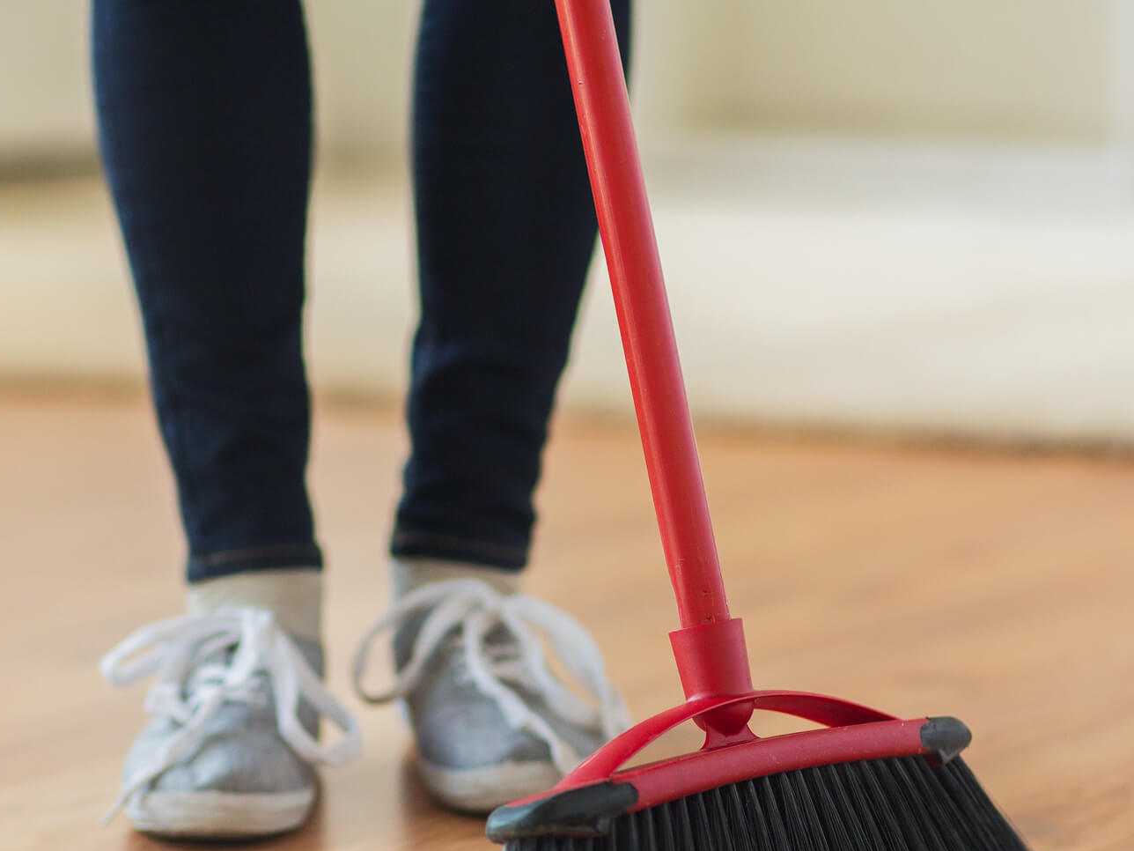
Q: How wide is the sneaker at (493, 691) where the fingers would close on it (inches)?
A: I'd put it at 4.4 in.
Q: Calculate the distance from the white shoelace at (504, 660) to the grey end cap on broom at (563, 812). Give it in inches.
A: I'd say 13.3 in.
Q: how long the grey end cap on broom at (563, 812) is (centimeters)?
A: Roughly 6.2 cm at its longest.
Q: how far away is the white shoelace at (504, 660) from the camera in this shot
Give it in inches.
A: Depth: 62.2 in.
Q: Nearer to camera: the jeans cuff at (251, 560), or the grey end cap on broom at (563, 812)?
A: The closer one is the grey end cap on broom.
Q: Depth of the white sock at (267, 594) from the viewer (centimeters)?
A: About 155.6 cm.
